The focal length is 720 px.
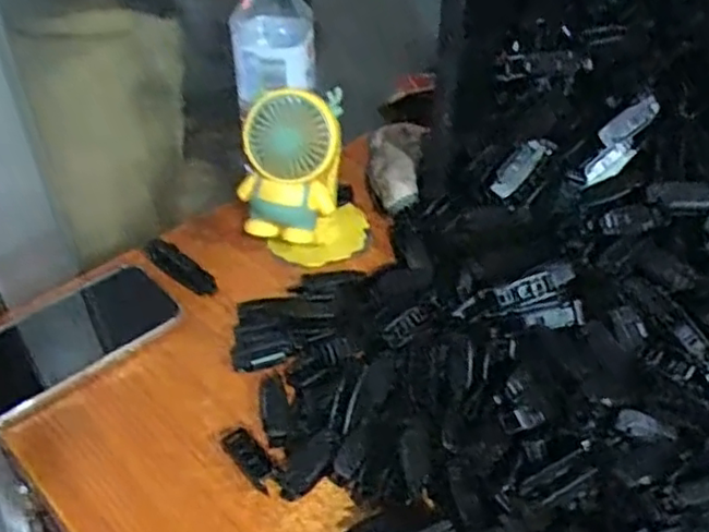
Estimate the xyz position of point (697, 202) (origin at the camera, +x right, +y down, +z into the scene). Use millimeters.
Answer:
(216, -40, 455)

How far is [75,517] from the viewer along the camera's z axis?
0.43 metres

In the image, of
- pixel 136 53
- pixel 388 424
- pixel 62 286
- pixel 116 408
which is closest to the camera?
pixel 388 424

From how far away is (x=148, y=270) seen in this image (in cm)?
57.2

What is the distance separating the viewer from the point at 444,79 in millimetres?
569

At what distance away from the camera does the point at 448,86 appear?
577mm

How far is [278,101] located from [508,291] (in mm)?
207

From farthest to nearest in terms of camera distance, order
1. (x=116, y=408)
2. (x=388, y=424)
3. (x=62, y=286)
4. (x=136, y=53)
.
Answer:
(x=136, y=53)
(x=62, y=286)
(x=116, y=408)
(x=388, y=424)

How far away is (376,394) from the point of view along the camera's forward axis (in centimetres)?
46.1

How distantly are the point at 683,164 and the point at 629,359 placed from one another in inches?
5.72

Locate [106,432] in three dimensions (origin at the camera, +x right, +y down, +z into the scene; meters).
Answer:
(-0.163, 0.109, 0.475)

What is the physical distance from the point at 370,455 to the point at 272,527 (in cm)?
7.0

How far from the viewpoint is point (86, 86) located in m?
0.76

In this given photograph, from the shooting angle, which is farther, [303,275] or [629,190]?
[303,275]

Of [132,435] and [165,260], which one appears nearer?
[132,435]

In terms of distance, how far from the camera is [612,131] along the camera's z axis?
1.645 ft

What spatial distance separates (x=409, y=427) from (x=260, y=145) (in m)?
0.22

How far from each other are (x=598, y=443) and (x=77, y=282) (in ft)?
1.32

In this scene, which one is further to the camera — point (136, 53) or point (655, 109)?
point (136, 53)

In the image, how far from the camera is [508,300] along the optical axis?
466 millimetres

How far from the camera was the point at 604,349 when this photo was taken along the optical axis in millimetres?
418

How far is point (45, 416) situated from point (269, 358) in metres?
0.15

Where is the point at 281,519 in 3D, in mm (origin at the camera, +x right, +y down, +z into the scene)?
(-42, 148, 424)
